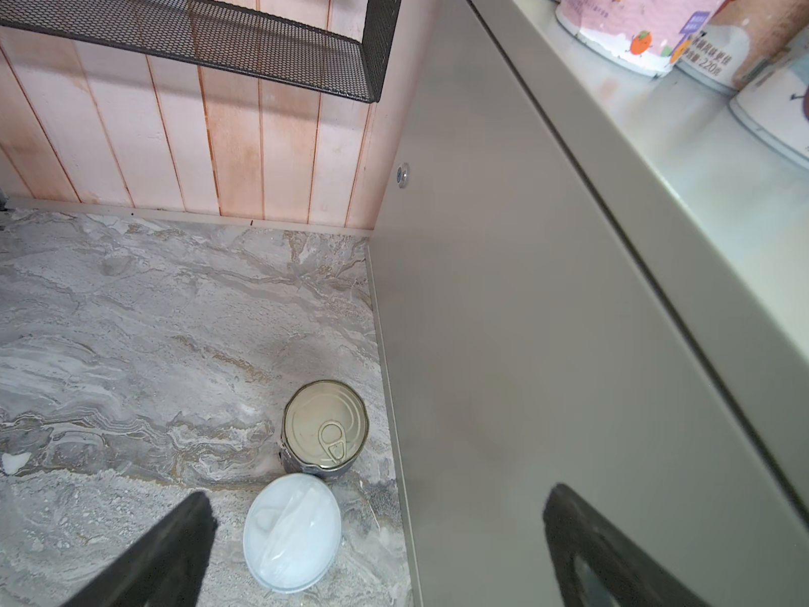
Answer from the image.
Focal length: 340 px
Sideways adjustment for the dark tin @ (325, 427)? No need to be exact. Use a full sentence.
Seen from the wrist camera, the dark tin @ (325, 427) is offset from the fingertips by 4 centimeters left.
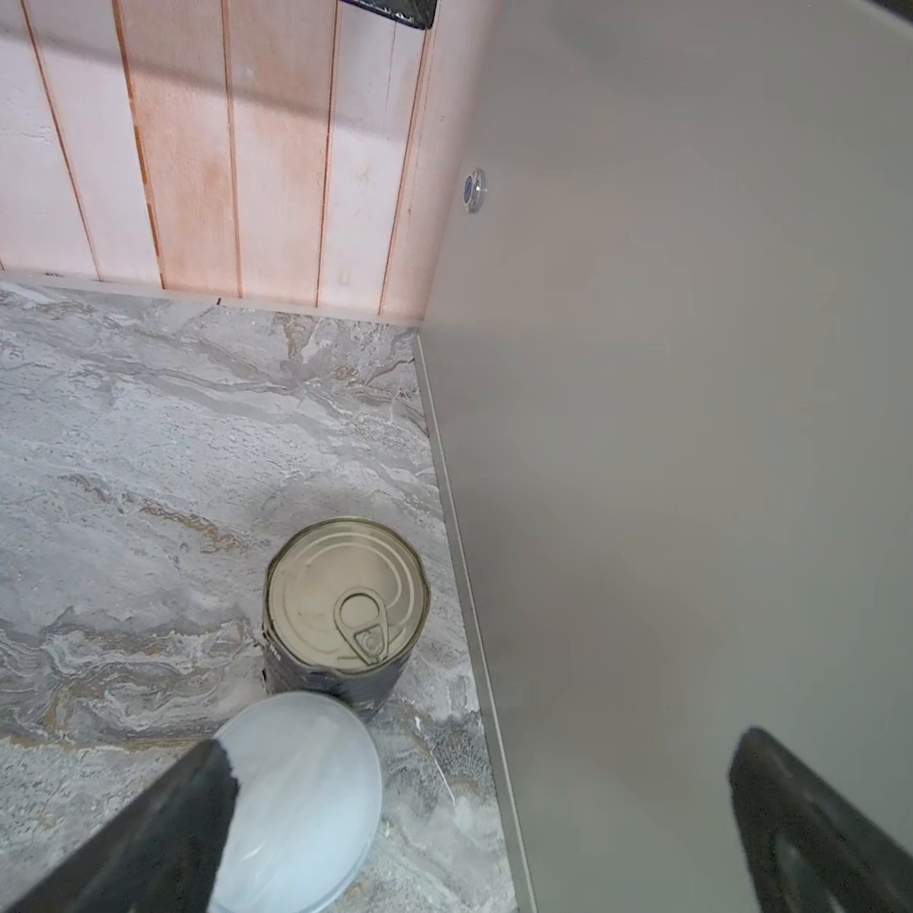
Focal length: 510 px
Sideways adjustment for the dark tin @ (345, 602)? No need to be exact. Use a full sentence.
Seen from the wrist camera, the dark tin @ (345, 602) is offset from the fingertips by 6 centimeters left.
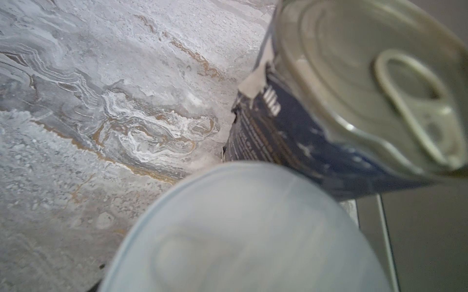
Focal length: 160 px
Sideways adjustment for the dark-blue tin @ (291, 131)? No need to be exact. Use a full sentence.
Seen from the wrist camera, the dark-blue tin @ (291, 131) is offset from the fingertips by 2 centimeters right.
